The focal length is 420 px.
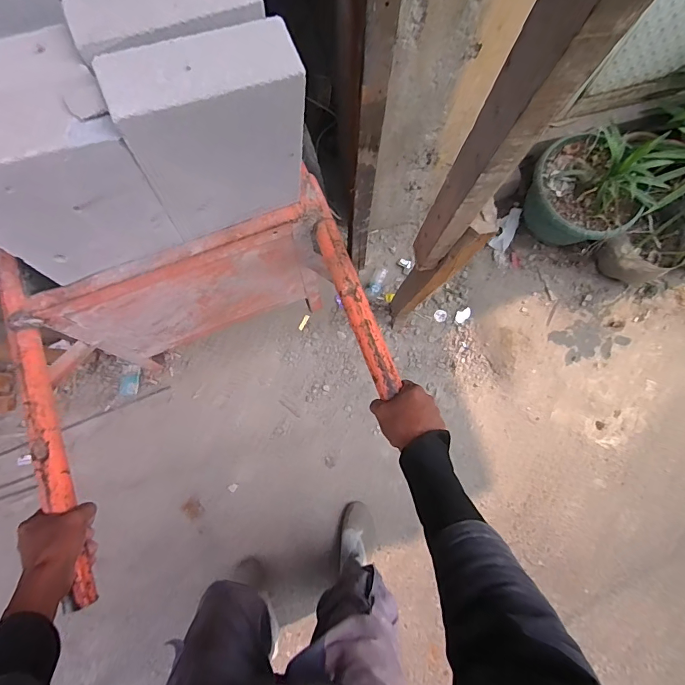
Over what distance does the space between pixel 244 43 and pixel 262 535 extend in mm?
1265

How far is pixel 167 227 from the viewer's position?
1.961 feet

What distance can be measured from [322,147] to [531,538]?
139.9 centimetres

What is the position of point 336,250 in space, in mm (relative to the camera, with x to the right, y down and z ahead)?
(-10, -148, 666)

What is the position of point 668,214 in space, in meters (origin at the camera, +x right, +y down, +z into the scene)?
(1.005, -0.395, 1.271)

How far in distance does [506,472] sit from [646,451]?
1.444 feet

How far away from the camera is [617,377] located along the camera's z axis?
4.507 feet

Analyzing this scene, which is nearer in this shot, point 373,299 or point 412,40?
point 412,40

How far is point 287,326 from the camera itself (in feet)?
4.722

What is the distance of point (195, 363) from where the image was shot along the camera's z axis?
4.597ft

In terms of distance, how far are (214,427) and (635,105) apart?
1687mm

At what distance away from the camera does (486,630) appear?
35.7 centimetres

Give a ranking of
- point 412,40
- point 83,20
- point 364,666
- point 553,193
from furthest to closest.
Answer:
point 553,193, point 412,40, point 364,666, point 83,20

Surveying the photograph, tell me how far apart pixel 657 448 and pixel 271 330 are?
4.241 feet

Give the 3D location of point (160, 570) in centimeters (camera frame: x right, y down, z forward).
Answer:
(-55.2, 69.0, 129.1)

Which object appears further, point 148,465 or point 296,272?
point 148,465

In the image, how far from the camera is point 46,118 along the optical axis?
0.403m

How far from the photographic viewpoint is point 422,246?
0.700 meters

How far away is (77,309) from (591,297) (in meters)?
1.461

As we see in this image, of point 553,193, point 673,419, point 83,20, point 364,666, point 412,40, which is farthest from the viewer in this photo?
point 673,419

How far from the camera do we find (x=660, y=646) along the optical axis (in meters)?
1.224

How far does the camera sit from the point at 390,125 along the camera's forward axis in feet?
3.010

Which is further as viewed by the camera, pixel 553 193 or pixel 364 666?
pixel 553 193
